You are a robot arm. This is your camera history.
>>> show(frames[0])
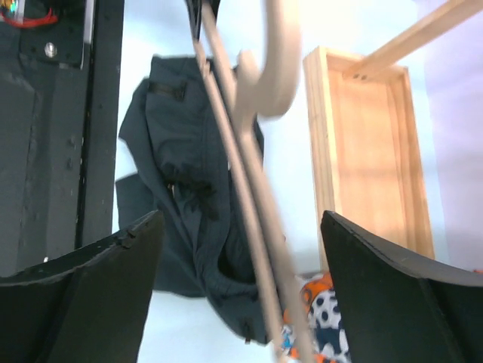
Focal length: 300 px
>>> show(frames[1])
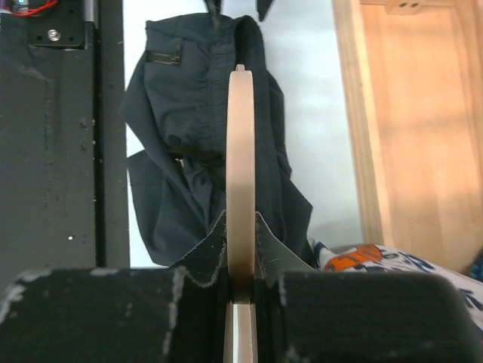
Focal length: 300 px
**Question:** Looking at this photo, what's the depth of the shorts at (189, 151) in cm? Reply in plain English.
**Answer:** Maybe 38.0 cm.

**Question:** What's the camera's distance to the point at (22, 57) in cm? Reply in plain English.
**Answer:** Close to 39.3 cm.

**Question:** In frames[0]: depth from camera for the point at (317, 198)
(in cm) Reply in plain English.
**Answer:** Around 53.3 cm.

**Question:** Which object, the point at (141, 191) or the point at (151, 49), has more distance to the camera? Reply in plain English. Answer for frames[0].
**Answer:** Farther: the point at (151, 49)

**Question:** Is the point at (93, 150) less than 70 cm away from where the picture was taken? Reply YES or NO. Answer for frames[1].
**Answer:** YES

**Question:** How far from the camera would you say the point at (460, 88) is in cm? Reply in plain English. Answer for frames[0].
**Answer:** Approximately 65.6 cm.

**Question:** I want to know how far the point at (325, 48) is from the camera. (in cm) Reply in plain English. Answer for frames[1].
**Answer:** Close to 47.2 cm.

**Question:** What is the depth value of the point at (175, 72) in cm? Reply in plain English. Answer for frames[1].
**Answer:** I'd estimate 36.7 cm.

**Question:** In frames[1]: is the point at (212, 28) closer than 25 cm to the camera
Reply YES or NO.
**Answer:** NO

